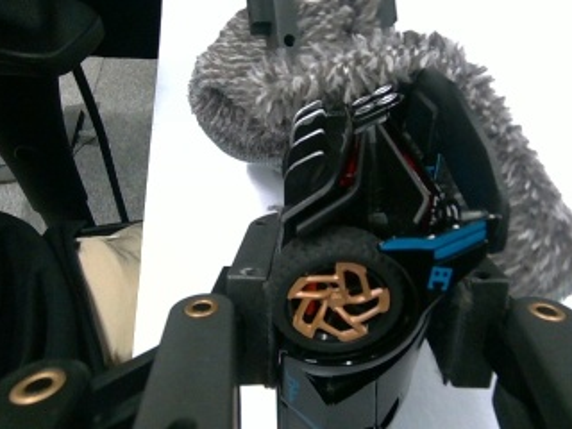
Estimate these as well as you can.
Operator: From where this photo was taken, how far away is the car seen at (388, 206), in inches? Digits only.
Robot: 3.1
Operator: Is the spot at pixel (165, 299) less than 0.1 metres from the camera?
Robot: No.
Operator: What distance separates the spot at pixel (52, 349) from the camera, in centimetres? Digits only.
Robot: 26.4
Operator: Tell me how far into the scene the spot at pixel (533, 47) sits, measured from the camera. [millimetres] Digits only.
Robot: 319
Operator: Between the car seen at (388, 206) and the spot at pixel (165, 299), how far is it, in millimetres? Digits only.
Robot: 162
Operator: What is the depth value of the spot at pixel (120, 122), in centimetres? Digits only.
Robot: 135.7
